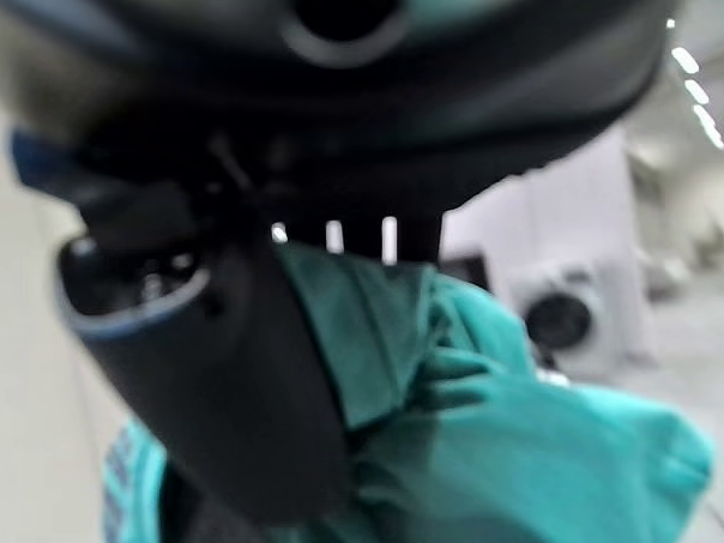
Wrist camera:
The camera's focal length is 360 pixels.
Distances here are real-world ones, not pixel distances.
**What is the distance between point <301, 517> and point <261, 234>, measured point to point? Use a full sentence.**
The distance from point <301, 517> to point <261, 234> is 5.6 centimeters.

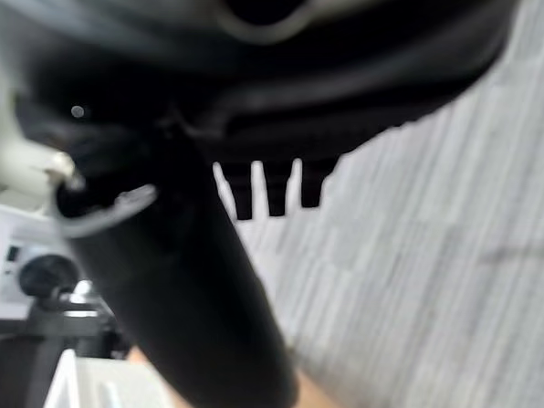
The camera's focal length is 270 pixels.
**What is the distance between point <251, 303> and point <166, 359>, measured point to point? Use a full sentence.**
The distance from point <251, 303> to point <166, 359> is 2.2 centimeters.

